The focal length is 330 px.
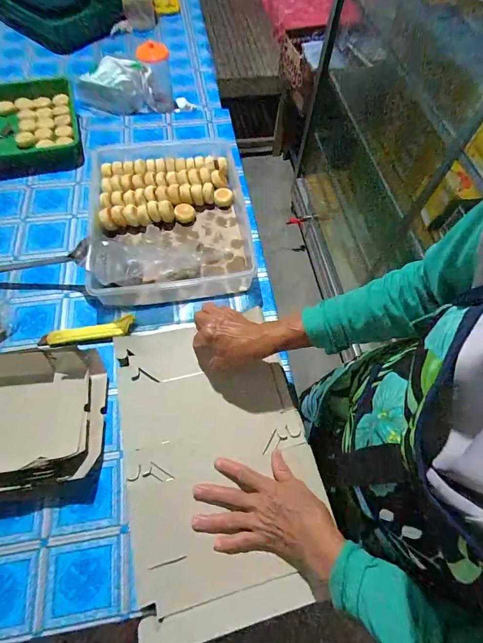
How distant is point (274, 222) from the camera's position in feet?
5.319

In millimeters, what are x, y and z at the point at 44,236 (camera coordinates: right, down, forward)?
(-383, -165, 643)

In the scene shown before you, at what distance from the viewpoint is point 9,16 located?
108.4cm

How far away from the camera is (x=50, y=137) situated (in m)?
0.739

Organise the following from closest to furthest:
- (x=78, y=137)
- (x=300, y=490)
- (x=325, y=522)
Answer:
(x=325, y=522) → (x=300, y=490) → (x=78, y=137)

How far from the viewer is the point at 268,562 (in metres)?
0.412

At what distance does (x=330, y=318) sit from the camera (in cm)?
40.9

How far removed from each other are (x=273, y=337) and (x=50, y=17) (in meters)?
1.399

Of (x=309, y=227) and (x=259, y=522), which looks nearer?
(x=259, y=522)

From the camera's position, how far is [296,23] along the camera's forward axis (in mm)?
1845

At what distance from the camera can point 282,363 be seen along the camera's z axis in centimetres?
54.3

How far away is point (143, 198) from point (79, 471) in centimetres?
49.1

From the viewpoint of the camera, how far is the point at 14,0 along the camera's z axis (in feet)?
3.484

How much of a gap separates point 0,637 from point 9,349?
36.2 centimetres

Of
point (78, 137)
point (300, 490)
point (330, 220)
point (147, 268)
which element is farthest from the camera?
point (330, 220)

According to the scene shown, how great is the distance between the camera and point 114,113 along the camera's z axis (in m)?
0.852

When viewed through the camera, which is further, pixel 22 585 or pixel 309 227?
pixel 309 227

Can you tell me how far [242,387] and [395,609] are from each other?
0.279 metres

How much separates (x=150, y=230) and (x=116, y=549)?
514 mm

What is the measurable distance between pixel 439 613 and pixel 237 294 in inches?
18.33

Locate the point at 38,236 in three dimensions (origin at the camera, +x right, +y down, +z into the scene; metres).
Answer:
(-0.393, -0.165, 0.642)

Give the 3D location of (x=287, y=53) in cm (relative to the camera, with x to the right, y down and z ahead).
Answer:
(18.2, -105.7, 130.8)

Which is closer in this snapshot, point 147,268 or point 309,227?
point 147,268
